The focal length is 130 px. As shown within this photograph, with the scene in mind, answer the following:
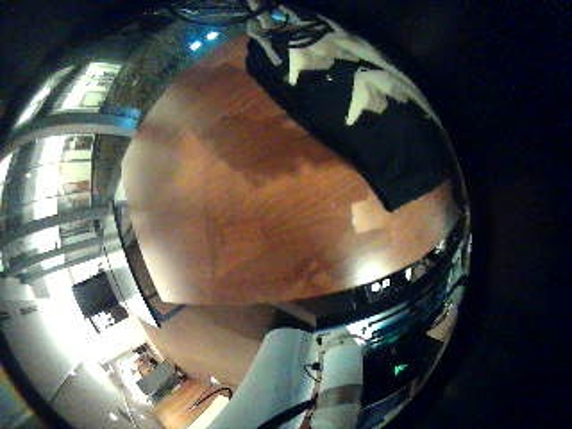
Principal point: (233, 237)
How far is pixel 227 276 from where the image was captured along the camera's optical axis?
25.0cm

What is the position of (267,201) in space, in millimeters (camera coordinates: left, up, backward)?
(-49, 53, -184)

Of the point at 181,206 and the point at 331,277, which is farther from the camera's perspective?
the point at 181,206

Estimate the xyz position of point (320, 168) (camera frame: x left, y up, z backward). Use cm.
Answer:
(-11.2, 8.8, -13.9)

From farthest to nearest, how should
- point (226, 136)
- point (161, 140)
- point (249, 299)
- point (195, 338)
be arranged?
point (195, 338), point (161, 140), point (249, 299), point (226, 136)

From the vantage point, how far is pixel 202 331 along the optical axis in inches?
65.23

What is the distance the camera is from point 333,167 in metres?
0.13

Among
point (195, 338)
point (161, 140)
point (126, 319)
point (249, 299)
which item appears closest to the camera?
point (249, 299)

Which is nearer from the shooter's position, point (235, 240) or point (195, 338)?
point (235, 240)

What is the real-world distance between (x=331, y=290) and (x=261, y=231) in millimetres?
139

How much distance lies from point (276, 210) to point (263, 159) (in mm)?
75

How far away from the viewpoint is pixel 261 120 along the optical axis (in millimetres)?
157

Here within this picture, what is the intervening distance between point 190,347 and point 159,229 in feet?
9.41

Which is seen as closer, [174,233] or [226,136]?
[226,136]

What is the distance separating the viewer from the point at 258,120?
0.522 feet

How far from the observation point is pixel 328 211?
0.15 m

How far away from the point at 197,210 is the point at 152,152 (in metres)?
0.24

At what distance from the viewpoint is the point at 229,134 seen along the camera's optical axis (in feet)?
0.61

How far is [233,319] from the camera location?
1291mm

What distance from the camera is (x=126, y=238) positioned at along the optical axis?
5.145ft

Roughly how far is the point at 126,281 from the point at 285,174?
1.07 meters

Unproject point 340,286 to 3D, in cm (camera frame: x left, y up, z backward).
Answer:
(-15.6, -7.1, -15.4)

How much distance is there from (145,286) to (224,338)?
1607 millimetres
